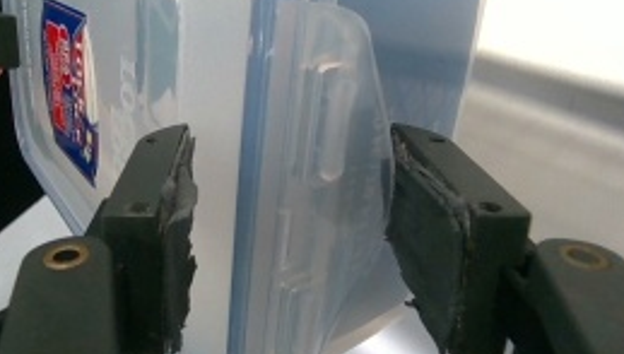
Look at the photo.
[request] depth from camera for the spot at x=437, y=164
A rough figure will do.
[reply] 0.09 m, roughly.
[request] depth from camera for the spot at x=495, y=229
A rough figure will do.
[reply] 0.08 m, roughly.
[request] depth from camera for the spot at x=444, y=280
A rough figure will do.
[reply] 0.08 m, roughly.
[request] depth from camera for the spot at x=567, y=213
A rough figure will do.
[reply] 0.32 m, roughly.
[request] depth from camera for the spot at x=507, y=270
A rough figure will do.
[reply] 0.08 m, roughly.
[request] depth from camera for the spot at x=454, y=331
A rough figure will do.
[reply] 0.08 m, roughly.
